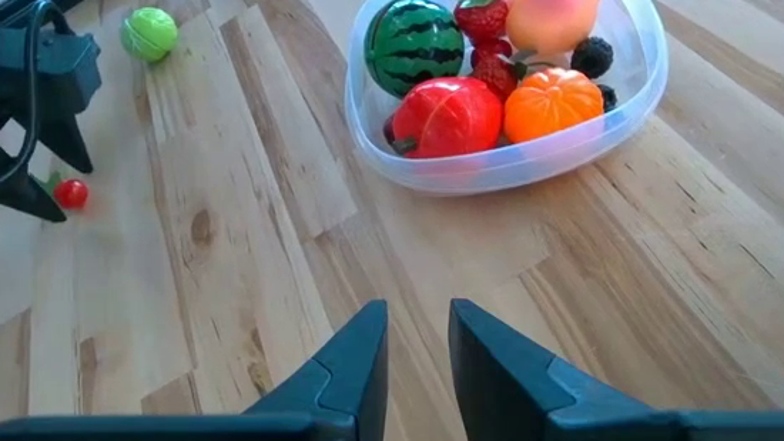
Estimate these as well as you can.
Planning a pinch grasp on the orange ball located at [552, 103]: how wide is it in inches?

approx. 2 in

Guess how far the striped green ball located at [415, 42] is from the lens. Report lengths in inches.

approx. 11 in

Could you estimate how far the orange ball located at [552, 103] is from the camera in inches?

approx. 10 in

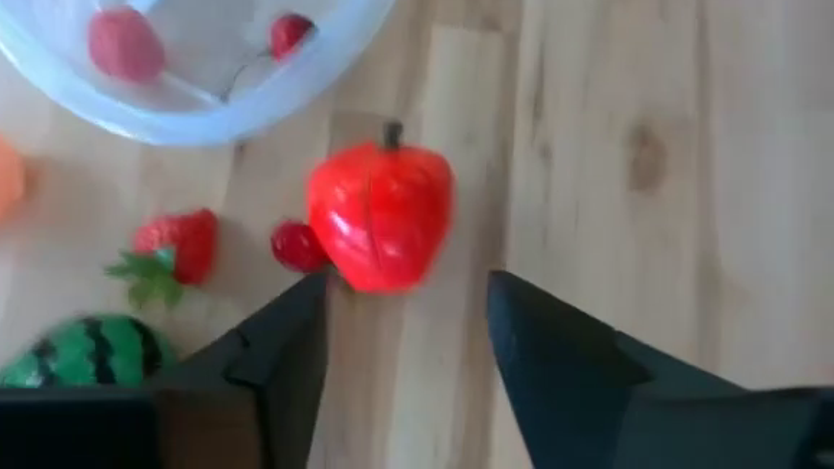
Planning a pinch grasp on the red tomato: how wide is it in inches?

approx. 2 in

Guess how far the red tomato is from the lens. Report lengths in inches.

approx. 7 in

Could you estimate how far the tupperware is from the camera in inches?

approx. 9 in

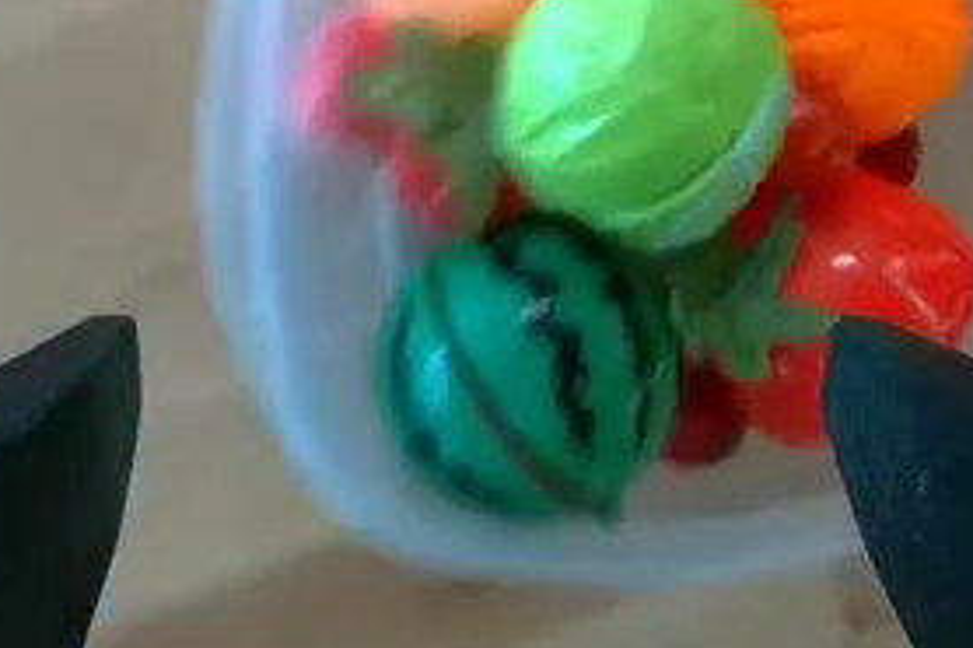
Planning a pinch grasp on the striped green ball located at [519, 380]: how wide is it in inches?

approx. 2 in

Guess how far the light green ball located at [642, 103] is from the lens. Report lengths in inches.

approx. 7 in

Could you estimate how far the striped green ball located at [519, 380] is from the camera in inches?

approx. 8 in

